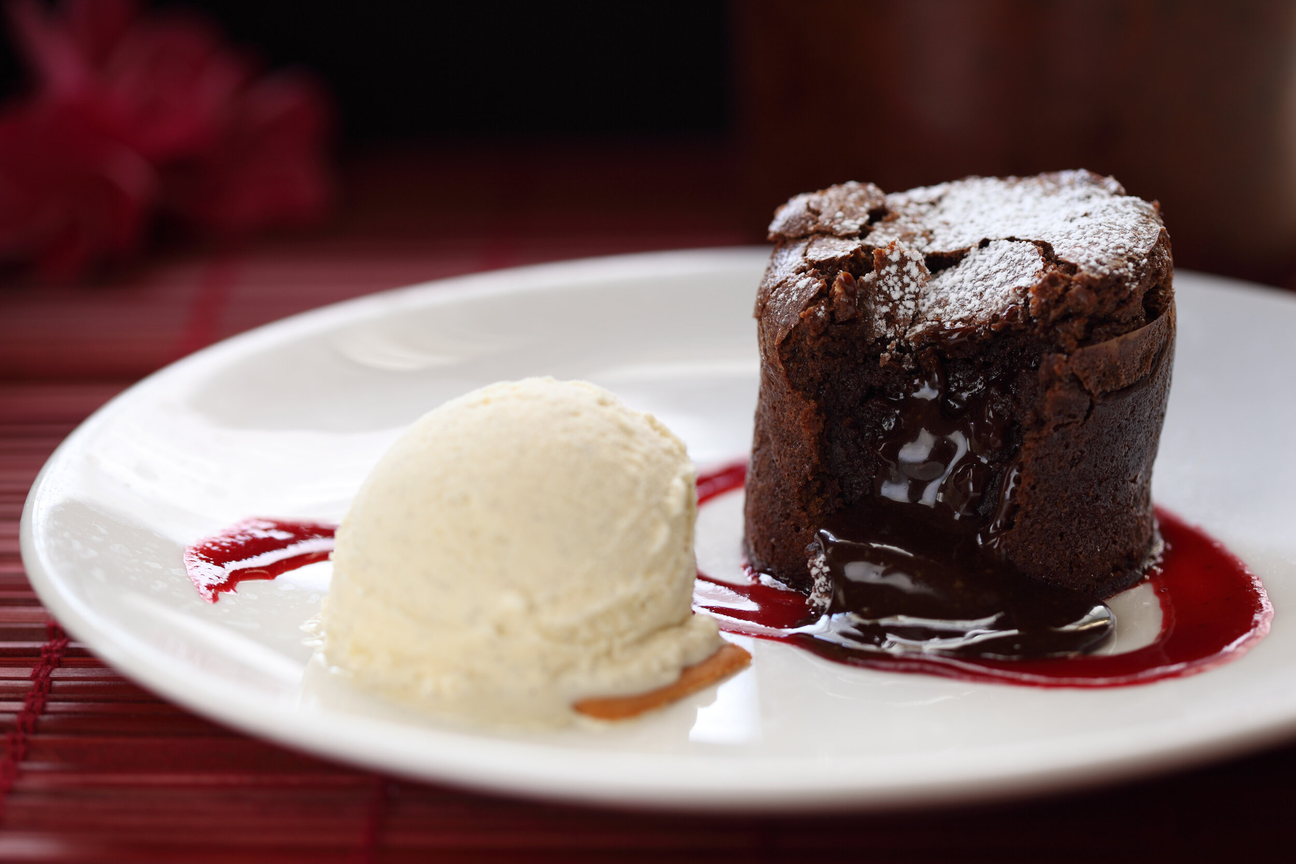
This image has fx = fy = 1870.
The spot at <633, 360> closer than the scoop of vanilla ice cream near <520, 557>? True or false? false
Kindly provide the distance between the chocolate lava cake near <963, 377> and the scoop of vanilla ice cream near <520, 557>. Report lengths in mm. 76
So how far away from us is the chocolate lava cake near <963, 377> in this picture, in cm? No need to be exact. 29
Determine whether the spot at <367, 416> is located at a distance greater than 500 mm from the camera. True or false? false
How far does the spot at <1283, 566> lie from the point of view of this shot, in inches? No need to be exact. 12
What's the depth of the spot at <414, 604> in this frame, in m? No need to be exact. 0.27
